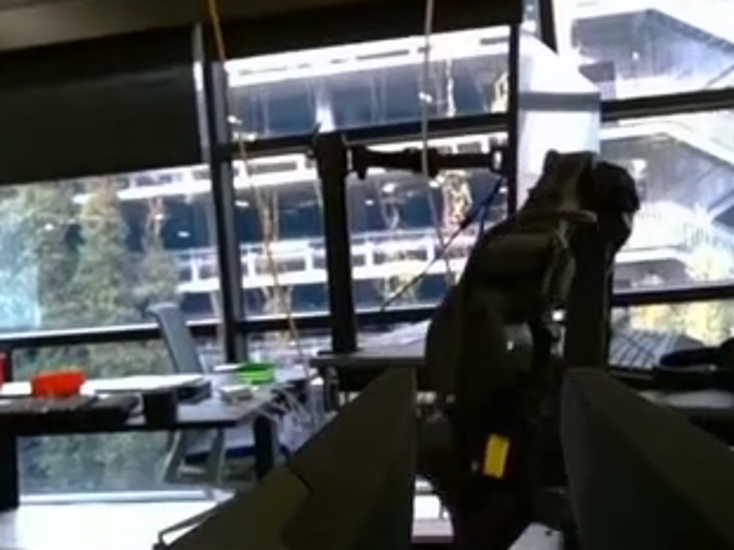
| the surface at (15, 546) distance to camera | 316 cm |
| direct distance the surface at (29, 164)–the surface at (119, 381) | 153 cm |
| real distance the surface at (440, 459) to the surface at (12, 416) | 207 cm |
